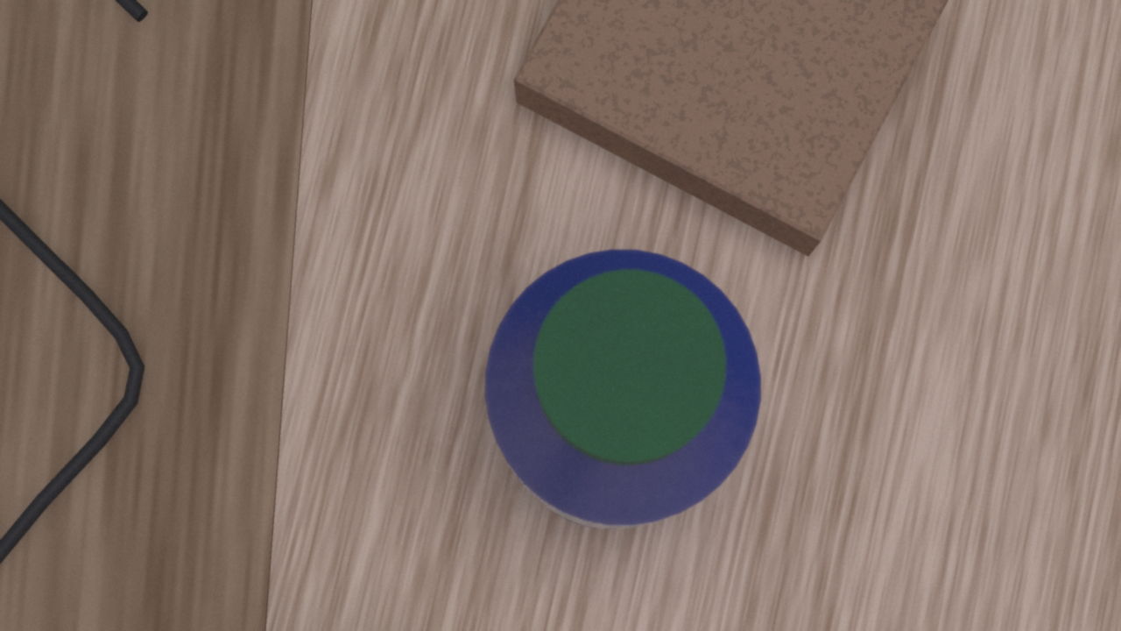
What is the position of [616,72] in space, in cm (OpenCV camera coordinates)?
(1.2, -5.2, 38.9)

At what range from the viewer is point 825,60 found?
38.9cm

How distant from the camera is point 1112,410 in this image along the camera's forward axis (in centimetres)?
40.2

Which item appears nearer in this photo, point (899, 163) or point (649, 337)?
point (649, 337)

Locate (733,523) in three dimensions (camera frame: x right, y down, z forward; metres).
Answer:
(0.038, 0.046, 0.399)

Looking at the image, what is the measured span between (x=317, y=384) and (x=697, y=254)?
0.293ft

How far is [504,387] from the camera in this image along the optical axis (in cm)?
31.1

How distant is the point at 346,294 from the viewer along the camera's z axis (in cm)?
40.6

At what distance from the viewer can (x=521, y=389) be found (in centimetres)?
30.5

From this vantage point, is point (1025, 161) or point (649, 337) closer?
point (649, 337)

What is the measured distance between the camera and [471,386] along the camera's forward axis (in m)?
0.40

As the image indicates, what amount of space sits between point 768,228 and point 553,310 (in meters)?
0.13

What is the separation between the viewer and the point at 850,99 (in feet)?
1.27

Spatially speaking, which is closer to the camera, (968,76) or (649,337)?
(649,337)

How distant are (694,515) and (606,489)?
0.320ft

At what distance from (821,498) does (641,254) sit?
104mm

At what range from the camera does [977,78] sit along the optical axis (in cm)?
41.1

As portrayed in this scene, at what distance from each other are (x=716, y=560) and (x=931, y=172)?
9.9 centimetres

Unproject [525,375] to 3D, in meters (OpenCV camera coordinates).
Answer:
(-0.006, 0.010, 0.304)

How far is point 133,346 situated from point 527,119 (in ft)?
0.33

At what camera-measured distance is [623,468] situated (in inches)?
11.75
